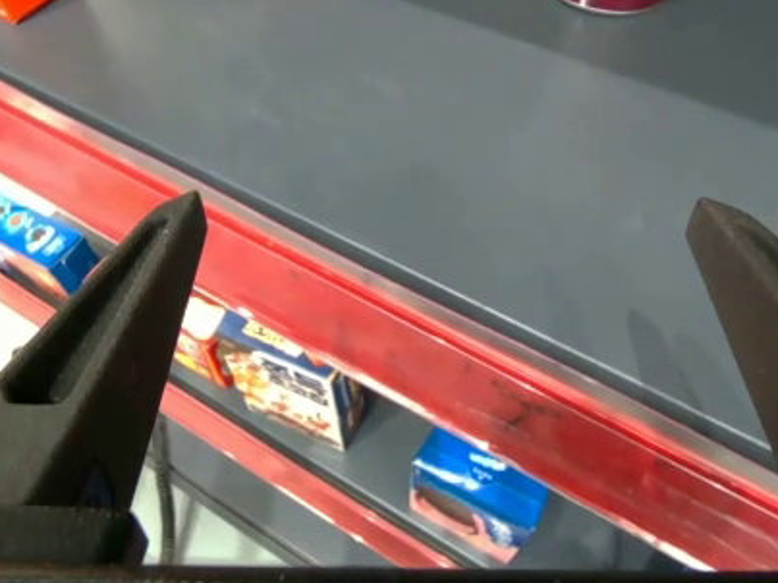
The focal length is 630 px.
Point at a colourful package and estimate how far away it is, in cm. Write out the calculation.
Location: (475, 495)
Edge pixels: (413, 461), (534, 530)
Size in the image = sqrt((534 - 413)**2 + (530 - 461)**2) = 139 px
Physical size ~ 9.8 cm
Distance = focal length * physical size / size in the image = 630 * 9.8 / 139 = 44.4 cm
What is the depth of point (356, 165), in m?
0.273
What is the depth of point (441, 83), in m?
0.303
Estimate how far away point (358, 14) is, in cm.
33.3
